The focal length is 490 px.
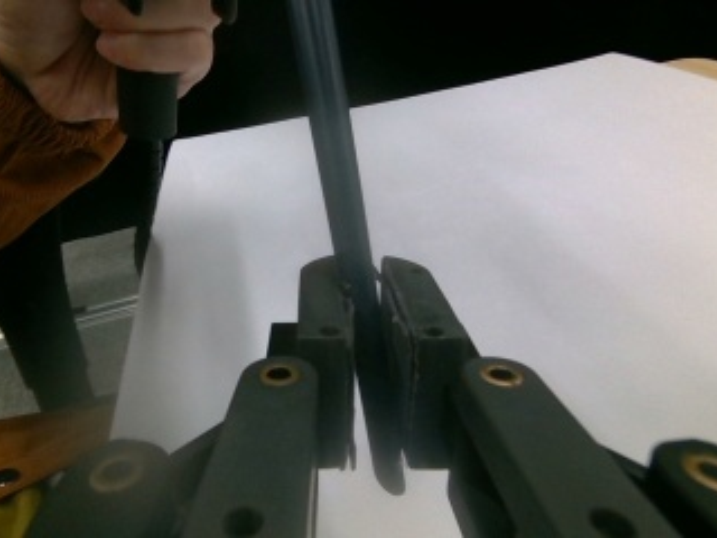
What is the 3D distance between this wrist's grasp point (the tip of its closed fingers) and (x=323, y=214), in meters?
0.239

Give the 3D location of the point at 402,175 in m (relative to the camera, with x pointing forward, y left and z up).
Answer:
(0.380, -0.033, 0.072)

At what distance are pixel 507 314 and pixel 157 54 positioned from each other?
0.666ft

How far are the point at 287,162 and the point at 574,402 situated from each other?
303mm

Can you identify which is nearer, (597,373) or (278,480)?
(278,480)

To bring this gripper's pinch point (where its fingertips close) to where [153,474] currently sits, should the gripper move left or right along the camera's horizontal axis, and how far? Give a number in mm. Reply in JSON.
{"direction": "left", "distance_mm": 23}

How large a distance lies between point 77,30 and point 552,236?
271 mm

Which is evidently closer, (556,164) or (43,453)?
(43,453)

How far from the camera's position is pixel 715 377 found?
20.9 centimetres

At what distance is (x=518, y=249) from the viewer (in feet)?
0.955

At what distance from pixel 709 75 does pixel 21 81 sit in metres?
0.609

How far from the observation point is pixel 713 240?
0.916ft

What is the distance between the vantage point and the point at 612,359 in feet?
0.726

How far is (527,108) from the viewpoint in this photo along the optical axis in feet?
1.502

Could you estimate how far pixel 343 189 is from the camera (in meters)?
0.090

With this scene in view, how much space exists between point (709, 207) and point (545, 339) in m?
0.156

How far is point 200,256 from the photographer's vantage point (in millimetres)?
318

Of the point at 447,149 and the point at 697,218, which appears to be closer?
the point at 697,218

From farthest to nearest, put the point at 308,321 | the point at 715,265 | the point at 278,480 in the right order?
the point at 715,265 > the point at 308,321 > the point at 278,480

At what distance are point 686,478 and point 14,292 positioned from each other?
0.471 meters

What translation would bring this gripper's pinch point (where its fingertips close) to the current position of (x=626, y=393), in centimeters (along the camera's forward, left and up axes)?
(9.4, -10.9, -4.5)

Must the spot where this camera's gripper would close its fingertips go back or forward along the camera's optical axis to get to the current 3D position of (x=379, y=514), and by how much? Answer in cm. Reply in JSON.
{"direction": "forward", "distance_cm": 6.2}

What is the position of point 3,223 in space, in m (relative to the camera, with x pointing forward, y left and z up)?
(0.280, 0.219, 0.028)

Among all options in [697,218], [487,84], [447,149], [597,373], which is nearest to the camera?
[597,373]

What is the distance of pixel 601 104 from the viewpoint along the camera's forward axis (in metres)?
0.446

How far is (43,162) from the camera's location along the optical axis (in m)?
0.260

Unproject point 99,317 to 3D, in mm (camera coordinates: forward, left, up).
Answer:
(1298, 723, -134)
